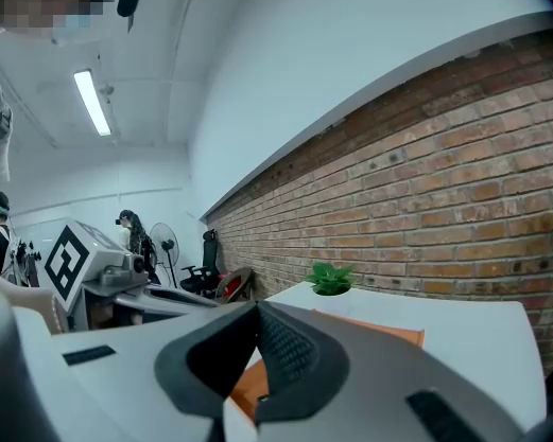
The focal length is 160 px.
Operator: Which one is farther, camera-wise: pixel <234, 96> or pixel <183, 129>?
Robot: Pixel <183, 129>.
Operator: Of pixel <273, 119> and pixel <151, 120>, which is a longer way from the camera?
Robot: Pixel <151, 120>.
Operator: Could you work out the distance between pixel <273, 119> and pixel <323, 255>?
Robot: 80 centimeters.
Operator: Check which of pixel <123, 204> and pixel <147, 144> is farther from the camera.
Robot: Pixel <147, 144>.
Operator: How far is pixel <151, 120> located from pixel <234, 96>?
Robot: 220 centimeters.
Operator: Give the depth of pixel <323, 255> relative to the camera.
Robot: 85 centimeters.
